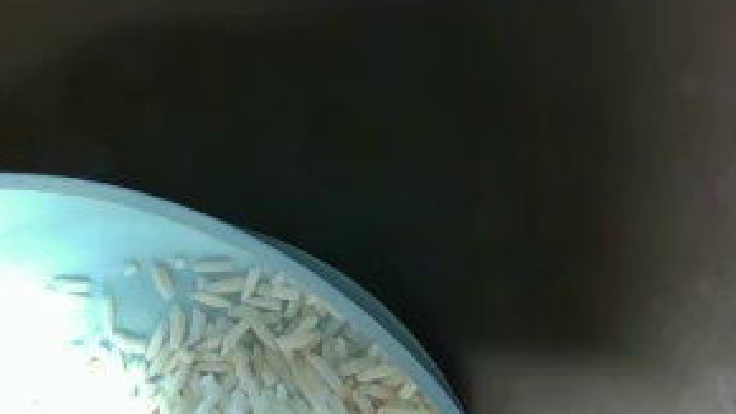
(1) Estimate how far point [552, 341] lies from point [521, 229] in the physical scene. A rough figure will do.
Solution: Close to 2 centimetres.
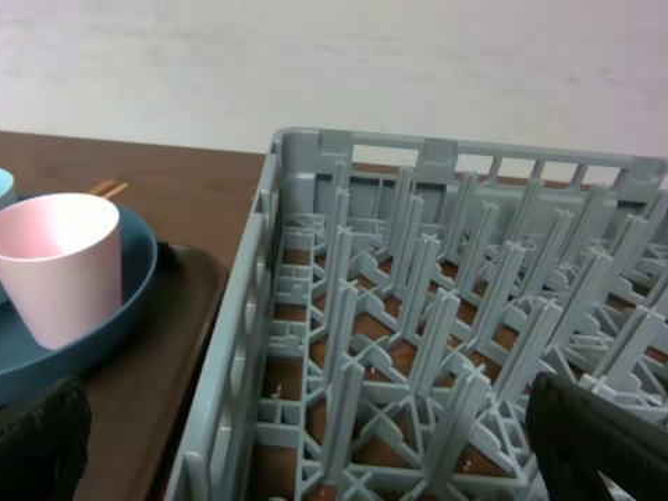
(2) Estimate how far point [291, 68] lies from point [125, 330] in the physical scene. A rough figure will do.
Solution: Close to 39 centimetres.
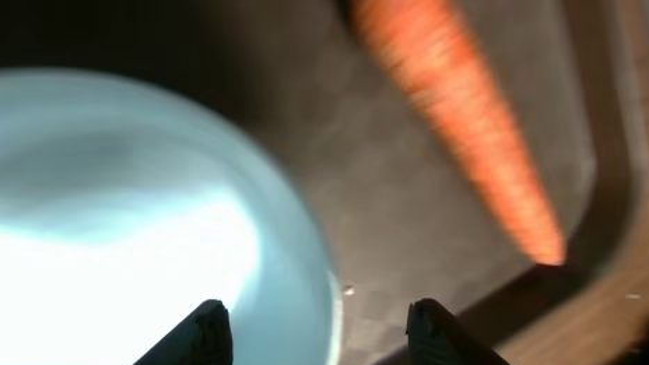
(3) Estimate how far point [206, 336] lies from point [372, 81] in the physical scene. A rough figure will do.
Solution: Close to 10 centimetres.
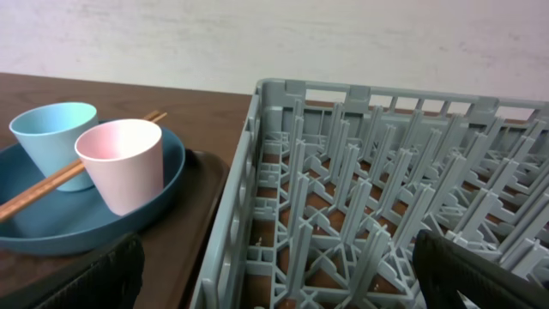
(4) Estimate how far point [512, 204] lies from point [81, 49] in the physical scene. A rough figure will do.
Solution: Close to 80 centimetres.
